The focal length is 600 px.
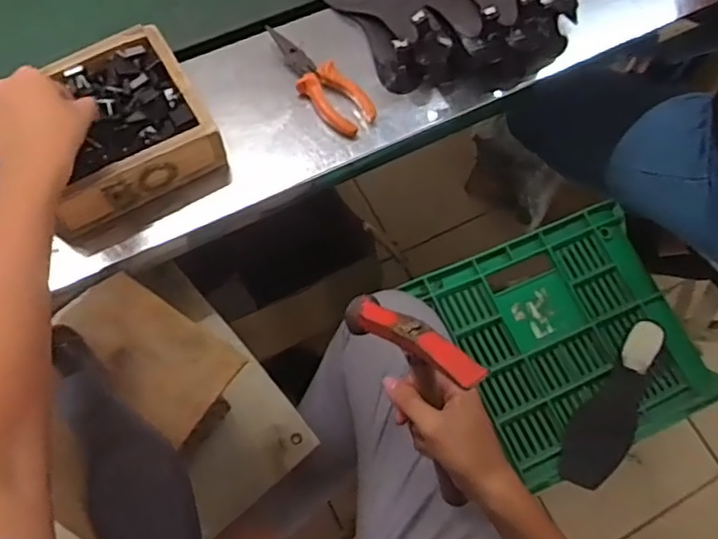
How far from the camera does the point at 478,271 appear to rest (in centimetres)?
82.0

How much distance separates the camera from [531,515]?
1.594 feet

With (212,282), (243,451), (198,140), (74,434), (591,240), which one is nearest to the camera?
(74,434)

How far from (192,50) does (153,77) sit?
9.4 cm

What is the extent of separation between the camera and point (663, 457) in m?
1.334

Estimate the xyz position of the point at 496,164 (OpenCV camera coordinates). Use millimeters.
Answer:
(292, -223, 1279)

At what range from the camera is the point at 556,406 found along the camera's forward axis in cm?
77.8

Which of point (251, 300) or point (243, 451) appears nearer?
point (243, 451)

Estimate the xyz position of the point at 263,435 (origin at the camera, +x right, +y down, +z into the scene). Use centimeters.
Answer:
(-10.0, 17.4, 63.0)

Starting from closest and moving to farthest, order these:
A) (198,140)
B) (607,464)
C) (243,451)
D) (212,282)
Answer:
(198,140), (243,451), (607,464), (212,282)

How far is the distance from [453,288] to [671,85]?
0.787 meters

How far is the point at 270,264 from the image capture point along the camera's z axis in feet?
4.115

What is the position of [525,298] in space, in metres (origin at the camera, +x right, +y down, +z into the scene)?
(0.228, 0.040, 0.825)

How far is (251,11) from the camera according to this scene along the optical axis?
0.700 m

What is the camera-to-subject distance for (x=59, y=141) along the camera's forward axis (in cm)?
47.0

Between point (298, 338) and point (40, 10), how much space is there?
666mm

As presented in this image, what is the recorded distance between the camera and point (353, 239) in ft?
3.958

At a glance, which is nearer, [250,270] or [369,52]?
[369,52]

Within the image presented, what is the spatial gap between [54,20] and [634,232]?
0.963m

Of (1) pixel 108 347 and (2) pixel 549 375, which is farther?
(2) pixel 549 375

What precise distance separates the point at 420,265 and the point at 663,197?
2.774 feet

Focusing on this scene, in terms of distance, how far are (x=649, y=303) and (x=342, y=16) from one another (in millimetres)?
544

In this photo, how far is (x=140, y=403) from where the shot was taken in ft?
1.627
